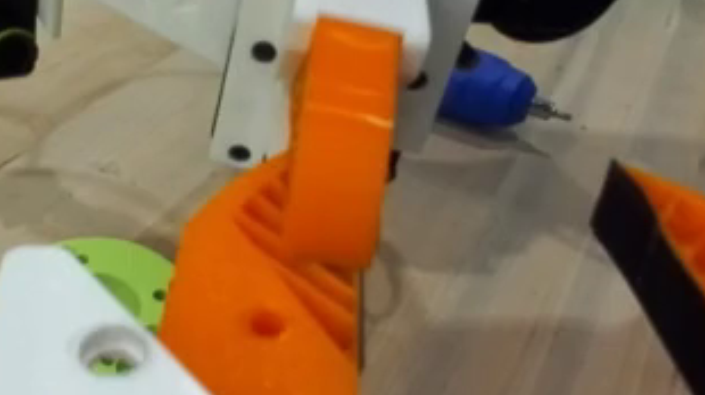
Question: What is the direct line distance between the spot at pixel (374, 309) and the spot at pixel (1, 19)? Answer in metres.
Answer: 0.213

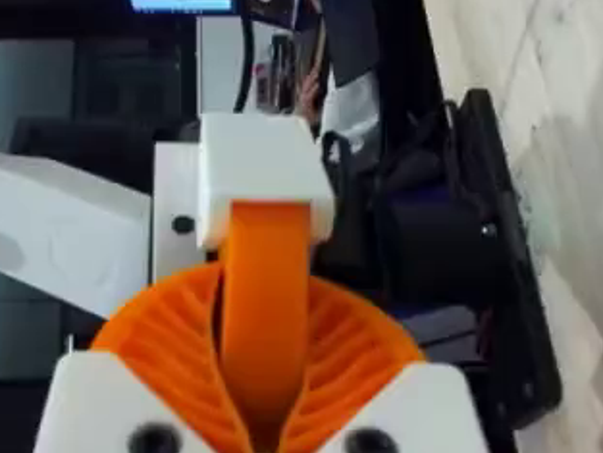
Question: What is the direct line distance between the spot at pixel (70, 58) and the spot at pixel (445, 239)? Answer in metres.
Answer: 3.899

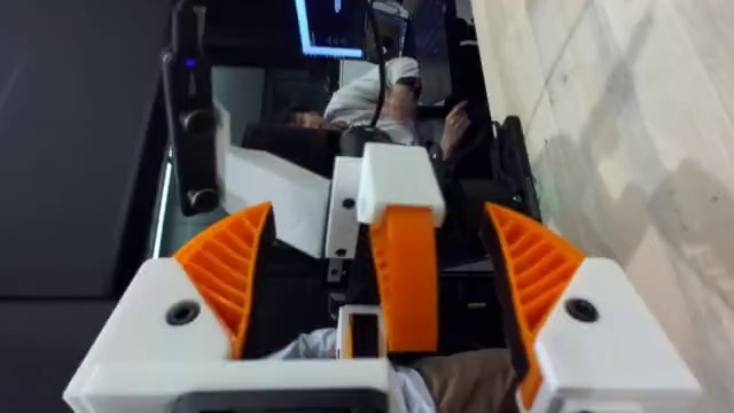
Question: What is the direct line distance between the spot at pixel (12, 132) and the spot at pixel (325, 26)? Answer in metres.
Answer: 2.216

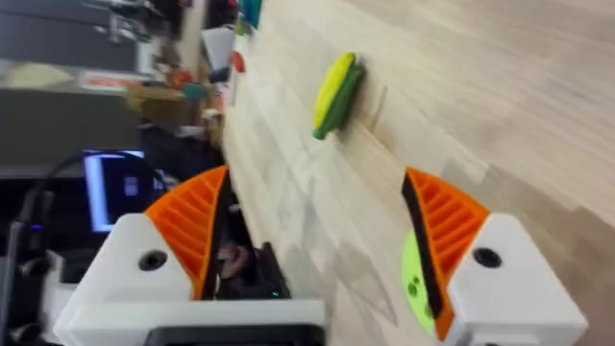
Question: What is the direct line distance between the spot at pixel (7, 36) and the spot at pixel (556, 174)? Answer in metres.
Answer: 3.139

